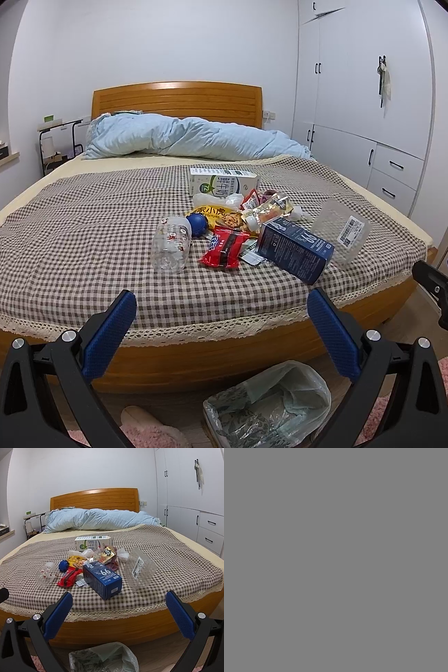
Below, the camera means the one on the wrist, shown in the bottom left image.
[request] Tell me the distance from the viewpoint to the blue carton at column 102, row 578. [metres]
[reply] 0.333
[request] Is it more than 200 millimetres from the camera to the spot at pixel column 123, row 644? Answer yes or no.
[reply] yes
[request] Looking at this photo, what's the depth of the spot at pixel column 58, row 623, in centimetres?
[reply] 9.2
